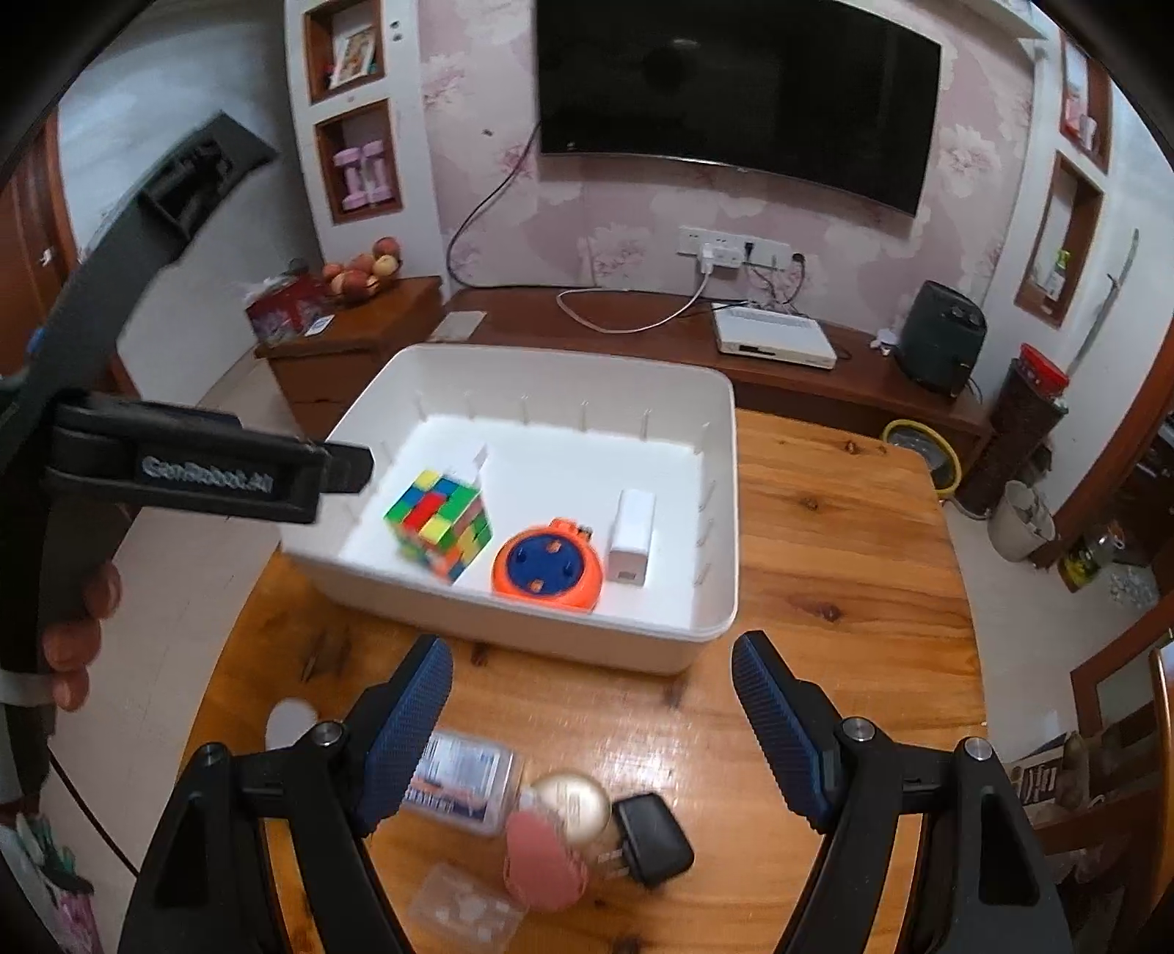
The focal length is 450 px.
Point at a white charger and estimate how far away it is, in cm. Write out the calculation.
Pixel: (633, 540)
Opposite edges: (624, 583), (638, 490)
Apparent size = √((638 − 624)² + (583 − 490)²) = 94 px
True size ≈ 6.6 cm
Depth = focal length × true size ÷ apparent size = 450 × 6.6 ÷ 94 = 31.6 cm
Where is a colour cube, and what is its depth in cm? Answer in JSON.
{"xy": [441, 525], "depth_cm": 29.1}
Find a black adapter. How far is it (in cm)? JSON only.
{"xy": [651, 841], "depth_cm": 19.7}
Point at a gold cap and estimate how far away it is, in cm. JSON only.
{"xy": [571, 800], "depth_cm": 21.7}
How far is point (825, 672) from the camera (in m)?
0.279
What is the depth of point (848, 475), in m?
0.398
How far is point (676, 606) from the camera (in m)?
0.311
